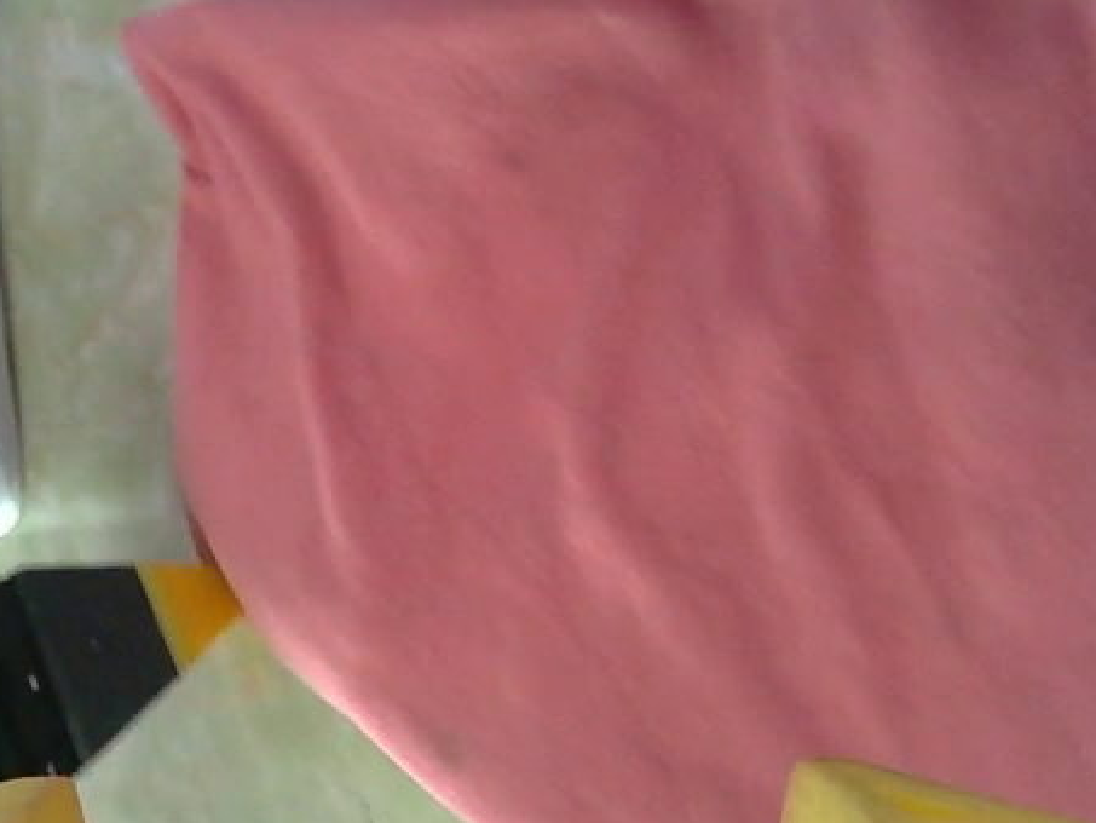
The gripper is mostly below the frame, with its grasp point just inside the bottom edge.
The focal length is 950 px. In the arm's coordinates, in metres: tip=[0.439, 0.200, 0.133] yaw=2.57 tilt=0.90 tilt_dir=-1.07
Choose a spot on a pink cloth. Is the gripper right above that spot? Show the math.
Pink cloth: at (681, 267)
Where the gripper would land: (876, 626)
Error right in the image ~ -0.034 m
Error up in the image ~ 0.065 m
Image right, in the arm's axes = (cos(yaw), sin(yaw)) = (cos(2.57), sin(2.57)) = (-0.841, 0.541)
Image up, in the arm's axes = (-sin(yaw), cos(yaw)) = (-0.541, -0.841)
Move = error right * image right + error up * image up = -0.034 * (-0.841, 0.541) + 0.065 * (-0.541, -0.841) = (-0.007, -0.073) m
Target = tip + move = (0.439, 0.200) + (-0.007, -0.073) = (0.432, 0.127) m
Distance to move = sqrt((-0.007)**2 + (-0.073)**2) = 0.073 m
Lined up (within 0.02 m)? 0.073 >= 0.02, so no
